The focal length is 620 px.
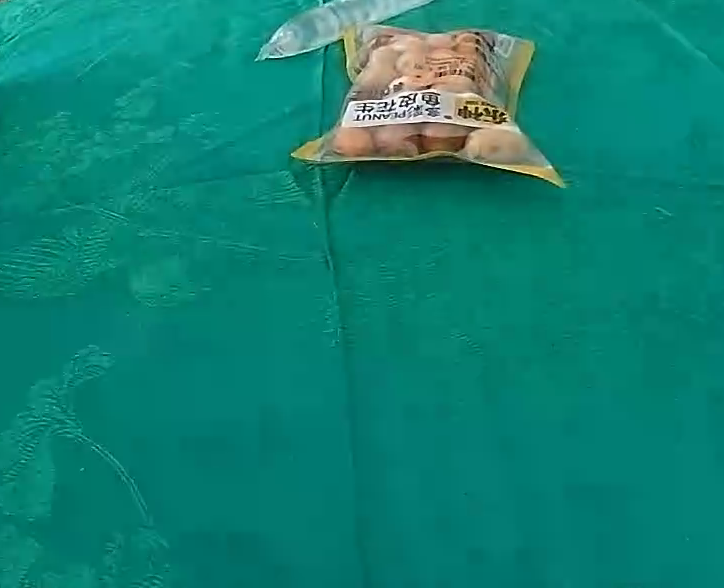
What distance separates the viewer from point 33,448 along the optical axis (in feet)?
0.48

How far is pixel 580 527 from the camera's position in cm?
13.1

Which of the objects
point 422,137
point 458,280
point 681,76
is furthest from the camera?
point 681,76

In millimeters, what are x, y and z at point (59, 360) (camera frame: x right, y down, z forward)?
(-90, 17, 167)

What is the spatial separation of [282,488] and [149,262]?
0.10 meters

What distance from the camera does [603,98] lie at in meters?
0.28

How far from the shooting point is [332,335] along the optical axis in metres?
0.17

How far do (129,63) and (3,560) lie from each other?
0.27 metres

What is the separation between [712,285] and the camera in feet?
0.62

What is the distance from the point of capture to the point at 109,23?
1.188 feet

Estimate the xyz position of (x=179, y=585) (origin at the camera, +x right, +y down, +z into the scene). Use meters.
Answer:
(-0.041, 0.064, 0.122)

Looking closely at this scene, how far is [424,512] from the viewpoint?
0.442 ft

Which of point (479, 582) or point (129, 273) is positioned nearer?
point (479, 582)

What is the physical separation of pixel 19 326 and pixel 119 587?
0.10 m

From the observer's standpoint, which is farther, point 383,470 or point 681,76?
point 681,76

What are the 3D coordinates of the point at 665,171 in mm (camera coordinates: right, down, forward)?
(127, -57, 235)

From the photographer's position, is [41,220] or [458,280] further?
[41,220]

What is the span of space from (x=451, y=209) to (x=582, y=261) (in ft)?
0.16

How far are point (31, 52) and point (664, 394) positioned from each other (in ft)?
1.32

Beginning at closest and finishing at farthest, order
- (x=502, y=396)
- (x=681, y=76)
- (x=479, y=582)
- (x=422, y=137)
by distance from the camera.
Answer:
(x=479, y=582) → (x=502, y=396) → (x=422, y=137) → (x=681, y=76)

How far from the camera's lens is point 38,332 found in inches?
6.90

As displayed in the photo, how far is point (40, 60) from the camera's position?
331mm

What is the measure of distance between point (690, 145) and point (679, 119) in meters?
0.03
